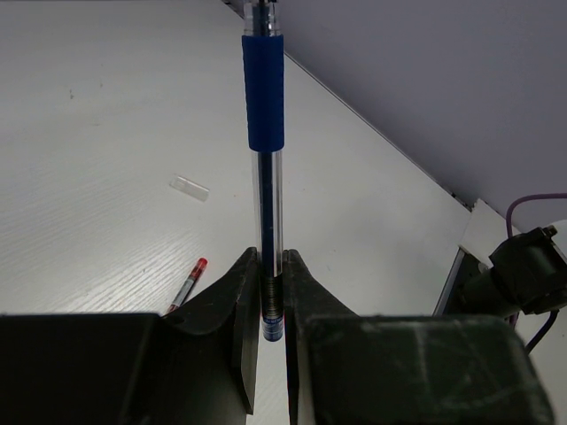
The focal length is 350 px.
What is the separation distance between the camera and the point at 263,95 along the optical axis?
0.088m

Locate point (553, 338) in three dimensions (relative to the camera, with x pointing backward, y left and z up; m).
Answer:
(-0.530, -0.413, -0.187)

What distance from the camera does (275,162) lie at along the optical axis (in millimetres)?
101

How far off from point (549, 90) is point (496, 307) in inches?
14.88

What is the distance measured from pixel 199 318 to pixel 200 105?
47.9cm

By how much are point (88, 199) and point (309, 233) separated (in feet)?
0.822

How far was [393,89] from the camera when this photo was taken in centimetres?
69.3

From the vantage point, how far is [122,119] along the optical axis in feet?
1.390

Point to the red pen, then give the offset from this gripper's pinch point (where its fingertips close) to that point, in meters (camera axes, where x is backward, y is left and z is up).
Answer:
(185,288), offset (-0.174, 0.088, -0.050)

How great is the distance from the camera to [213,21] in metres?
0.681

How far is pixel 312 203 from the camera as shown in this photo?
48.0 cm

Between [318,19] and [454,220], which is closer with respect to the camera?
[454,220]

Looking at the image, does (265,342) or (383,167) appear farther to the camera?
(383,167)

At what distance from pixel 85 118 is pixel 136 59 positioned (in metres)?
0.158

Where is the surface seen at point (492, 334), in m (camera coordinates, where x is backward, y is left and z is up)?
(-0.033, -0.020, -0.011)

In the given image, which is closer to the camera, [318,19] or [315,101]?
[315,101]

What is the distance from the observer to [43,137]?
360mm

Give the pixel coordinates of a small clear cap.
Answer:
(190, 188)

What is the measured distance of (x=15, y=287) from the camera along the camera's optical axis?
10.60 inches
